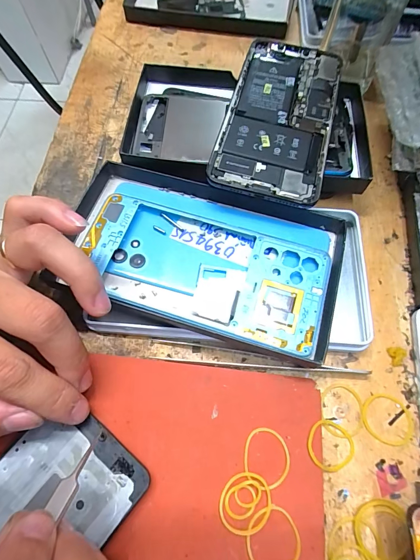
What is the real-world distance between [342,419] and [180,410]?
9.6 cm

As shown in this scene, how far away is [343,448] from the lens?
18.1 centimetres

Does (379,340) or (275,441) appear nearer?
(275,441)

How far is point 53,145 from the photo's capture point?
10.47 inches

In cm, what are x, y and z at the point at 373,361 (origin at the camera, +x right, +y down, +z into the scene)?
(10.3, 5.2, 19.9)

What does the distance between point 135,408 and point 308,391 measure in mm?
103

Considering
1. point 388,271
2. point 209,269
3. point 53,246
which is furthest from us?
point 388,271

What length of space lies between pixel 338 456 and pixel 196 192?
18.8cm

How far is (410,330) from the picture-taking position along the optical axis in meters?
0.205

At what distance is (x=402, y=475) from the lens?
0.174 metres

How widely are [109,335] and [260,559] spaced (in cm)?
14.7

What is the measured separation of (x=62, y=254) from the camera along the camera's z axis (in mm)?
152

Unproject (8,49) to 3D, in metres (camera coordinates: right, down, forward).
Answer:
(-0.359, -0.411, 0.560)

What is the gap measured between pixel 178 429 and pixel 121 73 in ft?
1.037

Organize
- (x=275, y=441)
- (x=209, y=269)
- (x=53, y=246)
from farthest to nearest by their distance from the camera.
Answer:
1. (x=209, y=269)
2. (x=275, y=441)
3. (x=53, y=246)

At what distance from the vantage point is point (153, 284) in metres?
0.202

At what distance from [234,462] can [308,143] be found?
0.207 meters

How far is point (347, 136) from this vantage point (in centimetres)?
24.0

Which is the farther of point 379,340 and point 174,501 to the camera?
point 379,340

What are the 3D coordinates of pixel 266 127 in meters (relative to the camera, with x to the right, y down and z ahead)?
(0.039, -0.107, 0.220)

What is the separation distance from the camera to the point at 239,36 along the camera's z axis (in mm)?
313

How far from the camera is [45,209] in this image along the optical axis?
0.164 m

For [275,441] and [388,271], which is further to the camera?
[388,271]
